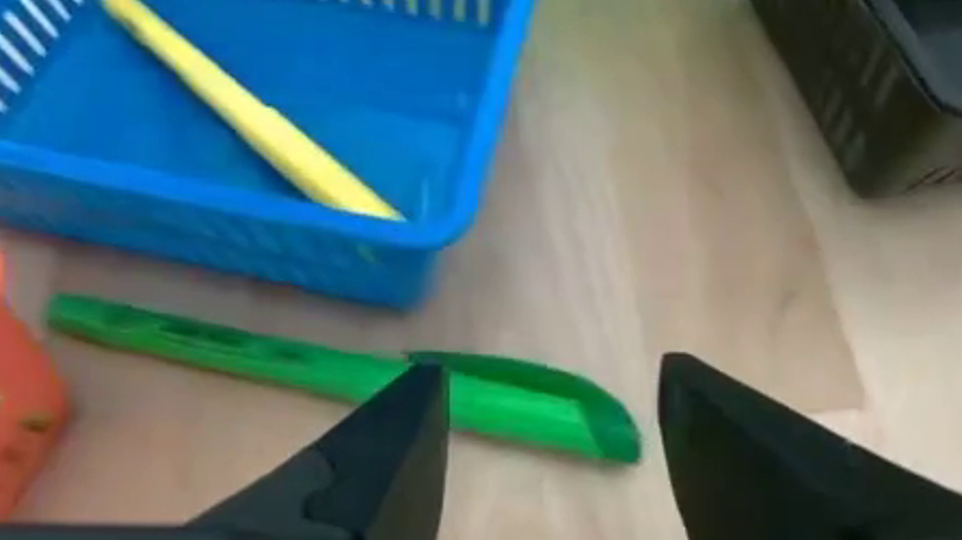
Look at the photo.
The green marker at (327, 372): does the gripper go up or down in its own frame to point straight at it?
down
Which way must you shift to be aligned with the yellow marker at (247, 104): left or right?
left
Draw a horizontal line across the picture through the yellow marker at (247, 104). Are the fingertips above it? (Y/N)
N
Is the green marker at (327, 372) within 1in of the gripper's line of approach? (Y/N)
N
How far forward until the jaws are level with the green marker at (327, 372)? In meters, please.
0.046m
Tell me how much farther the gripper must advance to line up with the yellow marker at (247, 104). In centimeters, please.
9.4cm
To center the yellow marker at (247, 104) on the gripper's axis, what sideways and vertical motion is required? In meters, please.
left 0.073m and up 0.030m
